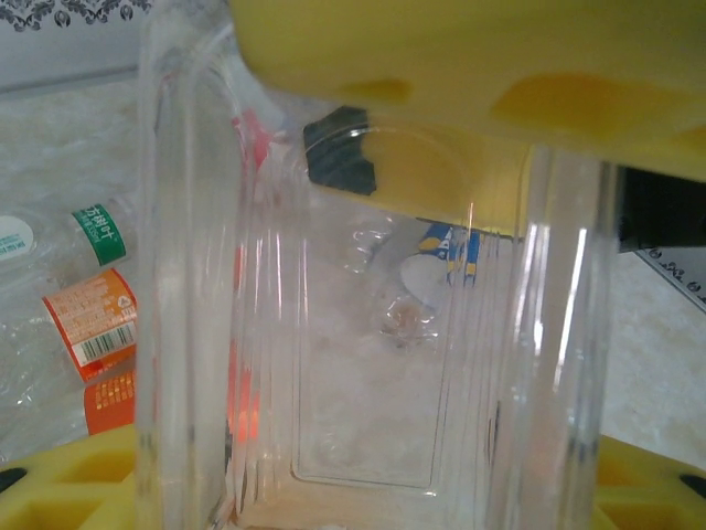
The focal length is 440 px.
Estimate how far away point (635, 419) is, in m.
0.366
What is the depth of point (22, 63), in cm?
40.1
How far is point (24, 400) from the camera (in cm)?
25.7
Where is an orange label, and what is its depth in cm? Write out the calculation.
Position in the image: (94, 314)
Edge pixels: (81, 283), (119, 361)
Span in the image = √((119 − 81)² + (361 − 283)²) = 87 px
Real span ≈ 5.0 cm
Depth = focal length × real span / span in the image = 440 × 5.0 / 87 = 25.3 cm
